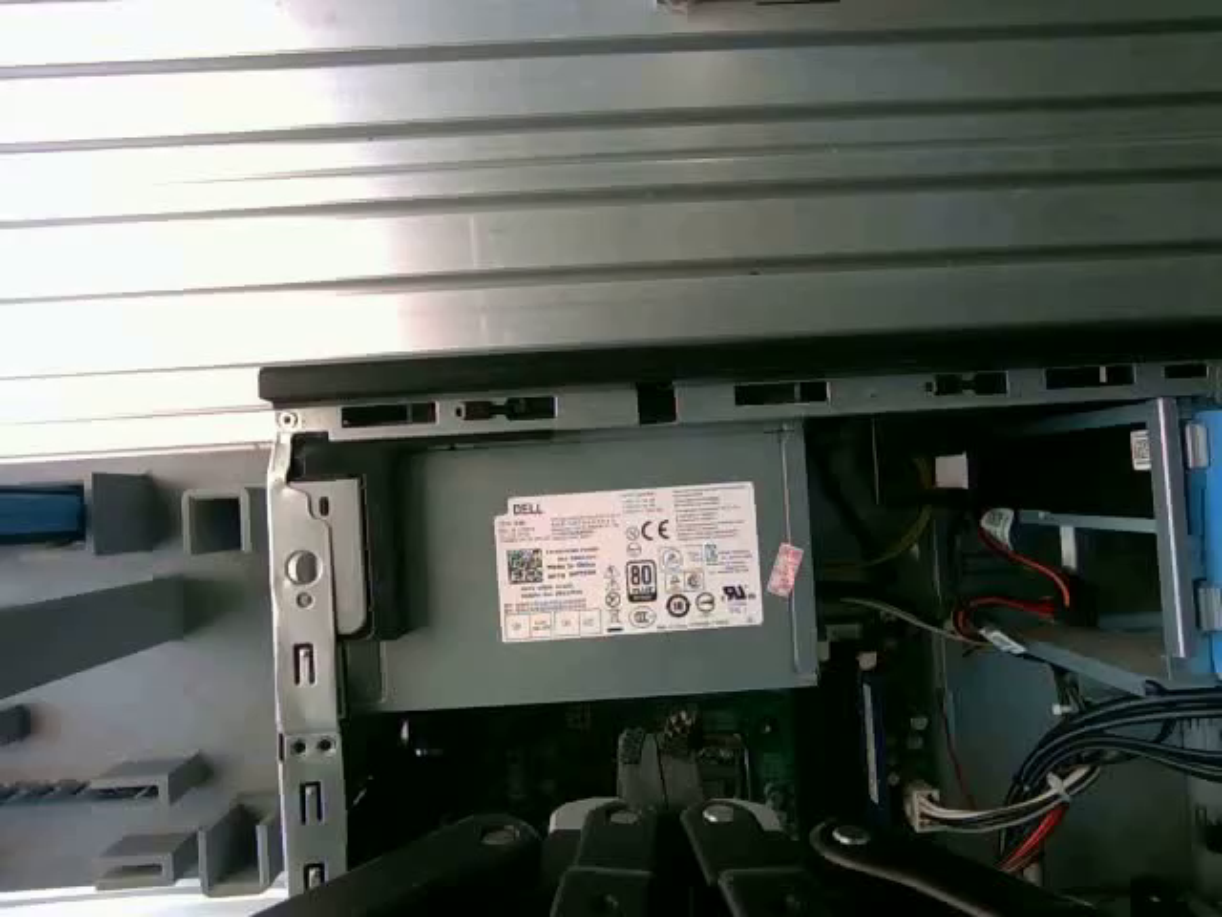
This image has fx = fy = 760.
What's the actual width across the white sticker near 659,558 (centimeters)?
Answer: My estimate is 4.2 centimeters.
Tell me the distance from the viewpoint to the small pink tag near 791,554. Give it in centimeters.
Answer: About 22.4 centimeters.
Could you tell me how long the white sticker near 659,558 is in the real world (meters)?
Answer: Probably 0.076 meters.
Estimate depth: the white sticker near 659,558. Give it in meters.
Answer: The camera is 0.223 meters from the white sticker near 659,558.
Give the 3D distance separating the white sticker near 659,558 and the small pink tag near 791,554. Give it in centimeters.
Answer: Somewhere around 3.9 centimeters.
